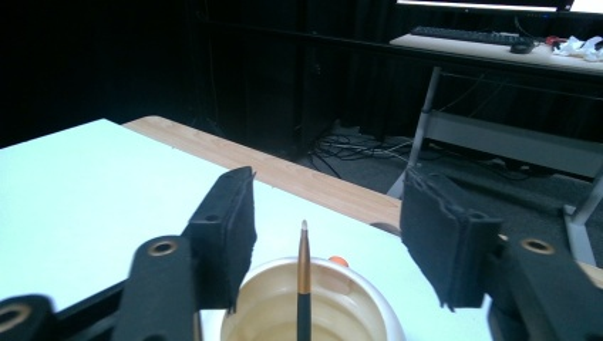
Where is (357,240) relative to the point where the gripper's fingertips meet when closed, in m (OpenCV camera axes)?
(0.054, 0.071, 0.229)

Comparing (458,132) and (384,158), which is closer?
(458,132)

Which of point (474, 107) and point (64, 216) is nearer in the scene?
point (64, 216)

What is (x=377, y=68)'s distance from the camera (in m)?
1.906

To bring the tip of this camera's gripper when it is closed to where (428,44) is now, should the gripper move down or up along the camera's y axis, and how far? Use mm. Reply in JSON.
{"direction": "up", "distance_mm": 455}

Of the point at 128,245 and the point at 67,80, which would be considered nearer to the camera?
the point at 128,245

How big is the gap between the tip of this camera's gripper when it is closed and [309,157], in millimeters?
1752

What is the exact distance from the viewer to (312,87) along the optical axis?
159.9cm

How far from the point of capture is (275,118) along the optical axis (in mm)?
1589

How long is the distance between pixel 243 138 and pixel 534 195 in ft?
5.225

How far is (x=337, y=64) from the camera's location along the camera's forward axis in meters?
1.851

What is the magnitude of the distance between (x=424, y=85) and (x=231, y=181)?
194.8 centimetres

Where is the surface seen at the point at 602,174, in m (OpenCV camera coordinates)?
(1.280, 0.016, 1.307)

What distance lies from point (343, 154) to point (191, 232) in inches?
74.31

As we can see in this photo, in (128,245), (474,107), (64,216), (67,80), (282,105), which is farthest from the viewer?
(474,107)

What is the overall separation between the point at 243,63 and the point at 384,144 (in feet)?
3.463

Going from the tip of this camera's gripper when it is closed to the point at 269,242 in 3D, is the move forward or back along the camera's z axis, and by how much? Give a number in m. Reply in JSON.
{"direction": "forward", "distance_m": 0.221}

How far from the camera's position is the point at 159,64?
1.360 m

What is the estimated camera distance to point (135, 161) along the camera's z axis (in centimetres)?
45.6

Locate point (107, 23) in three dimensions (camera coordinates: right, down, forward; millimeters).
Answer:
(-710, -539, 1124)

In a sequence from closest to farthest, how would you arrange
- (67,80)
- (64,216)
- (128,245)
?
(128,245) < (64,216) < (67,80)

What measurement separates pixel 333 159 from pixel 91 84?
1.240m

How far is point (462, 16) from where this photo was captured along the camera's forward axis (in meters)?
1.379

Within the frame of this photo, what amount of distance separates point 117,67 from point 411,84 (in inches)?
60.37

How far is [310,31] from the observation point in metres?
1.464

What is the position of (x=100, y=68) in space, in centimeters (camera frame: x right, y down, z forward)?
(-75.8, -38.3, 115.8)

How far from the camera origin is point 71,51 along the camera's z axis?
3.481ft
